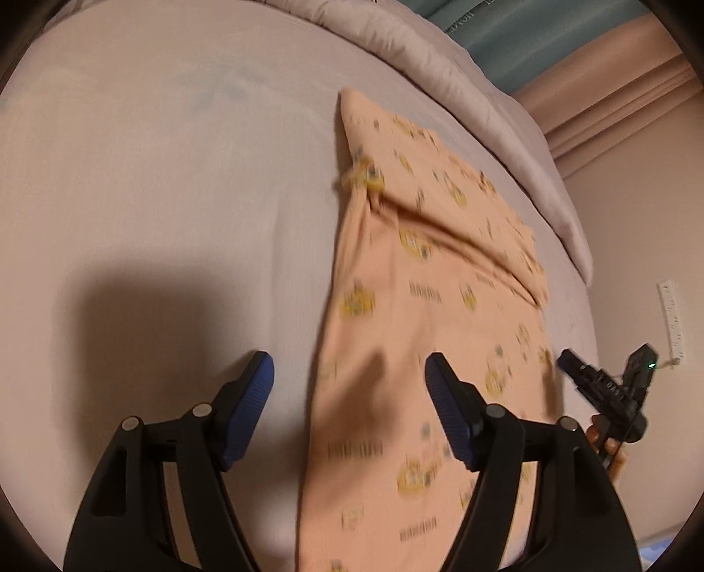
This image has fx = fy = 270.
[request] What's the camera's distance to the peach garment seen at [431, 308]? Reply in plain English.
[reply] From the lens, the peach garment seen at [431, 308] is about 17.9 cm away.
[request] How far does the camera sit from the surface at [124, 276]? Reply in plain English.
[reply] Along the camera's viewing axis, the surface at [124, 276] is 8.5 cm out.
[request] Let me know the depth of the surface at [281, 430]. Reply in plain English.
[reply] The distance from the camera to the surface at [281, 430] is 10.3 cm.
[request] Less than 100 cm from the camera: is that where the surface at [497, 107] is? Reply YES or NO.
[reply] YES
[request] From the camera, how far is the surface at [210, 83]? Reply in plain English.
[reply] The surface at [210, 83] appears at a camera distance of 13.8 cm.
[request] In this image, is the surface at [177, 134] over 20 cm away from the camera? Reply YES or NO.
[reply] NO
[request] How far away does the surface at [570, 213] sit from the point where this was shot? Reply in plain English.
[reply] By my estimate, the surface at [570, 213] is 55.9 cm from the camera.
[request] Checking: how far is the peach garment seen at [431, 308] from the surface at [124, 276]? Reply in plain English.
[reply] Between the peach garment seen at [431, 308] and the surface at [124, 276], the distance is 17.9 cm.
